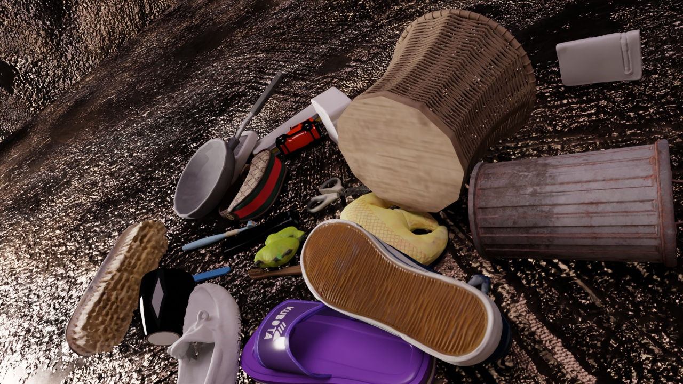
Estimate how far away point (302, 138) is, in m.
0.982
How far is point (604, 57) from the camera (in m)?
0.740
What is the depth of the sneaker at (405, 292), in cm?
58.4
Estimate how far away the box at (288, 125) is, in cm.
106.5
